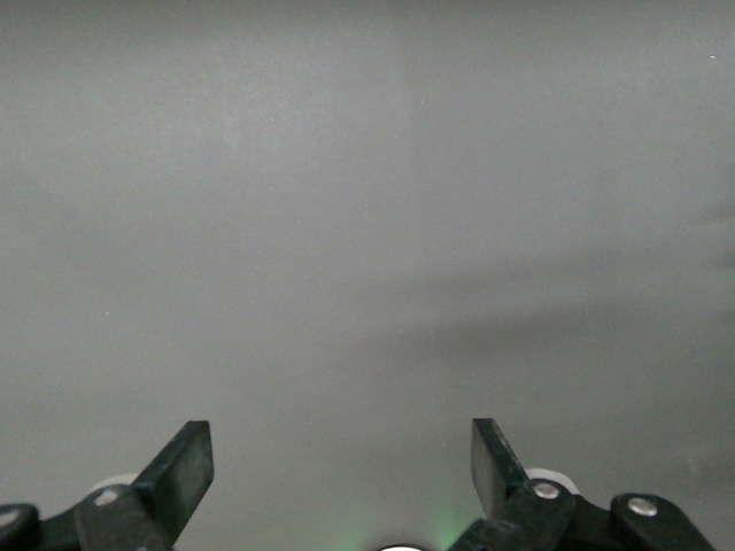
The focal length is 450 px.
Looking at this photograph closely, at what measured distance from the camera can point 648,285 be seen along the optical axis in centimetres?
58.4

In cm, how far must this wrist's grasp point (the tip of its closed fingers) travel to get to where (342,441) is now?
49.8

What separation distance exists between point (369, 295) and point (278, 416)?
0.709 ft

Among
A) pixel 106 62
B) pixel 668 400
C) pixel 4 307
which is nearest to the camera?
pixel 106 62

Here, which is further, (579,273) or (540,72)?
(579,273)

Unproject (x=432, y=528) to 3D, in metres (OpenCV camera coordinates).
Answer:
(0.093, 0.375, 0.667)

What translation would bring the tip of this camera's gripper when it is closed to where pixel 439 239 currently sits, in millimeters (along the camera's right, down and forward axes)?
(97, -115, 404)

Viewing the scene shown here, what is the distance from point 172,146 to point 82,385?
35.3 centimetres

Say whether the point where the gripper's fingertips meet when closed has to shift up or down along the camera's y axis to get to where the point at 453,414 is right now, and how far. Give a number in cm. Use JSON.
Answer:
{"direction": "down", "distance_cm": 12.7}

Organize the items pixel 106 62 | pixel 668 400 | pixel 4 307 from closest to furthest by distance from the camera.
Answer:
pixel 106 62
pixel 4 307
pixel 668 400

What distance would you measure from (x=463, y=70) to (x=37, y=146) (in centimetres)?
52.3

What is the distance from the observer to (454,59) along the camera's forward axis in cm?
52.0

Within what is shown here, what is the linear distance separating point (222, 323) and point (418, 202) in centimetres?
30.2

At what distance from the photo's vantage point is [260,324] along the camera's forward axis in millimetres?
592

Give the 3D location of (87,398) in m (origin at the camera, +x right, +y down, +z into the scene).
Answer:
(-0.394, 0.165, 0.614)

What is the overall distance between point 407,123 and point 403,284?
199mm

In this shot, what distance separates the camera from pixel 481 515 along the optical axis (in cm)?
66.2

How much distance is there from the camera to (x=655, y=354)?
606 mm

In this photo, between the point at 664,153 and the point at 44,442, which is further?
the point at 44,442

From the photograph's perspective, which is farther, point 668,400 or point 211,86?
point 668,400

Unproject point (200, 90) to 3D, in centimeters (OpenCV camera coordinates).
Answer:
(-20.3, -22.6, 52.5)

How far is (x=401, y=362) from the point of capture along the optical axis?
60.6cm

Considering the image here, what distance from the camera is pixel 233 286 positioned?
1.903 feet

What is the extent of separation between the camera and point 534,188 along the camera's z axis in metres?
0.555

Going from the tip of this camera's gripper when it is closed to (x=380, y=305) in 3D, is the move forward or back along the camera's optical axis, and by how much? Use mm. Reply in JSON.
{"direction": "forward", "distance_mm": 424}

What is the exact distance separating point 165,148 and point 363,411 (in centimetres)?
42.8

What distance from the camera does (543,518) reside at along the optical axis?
0.095m
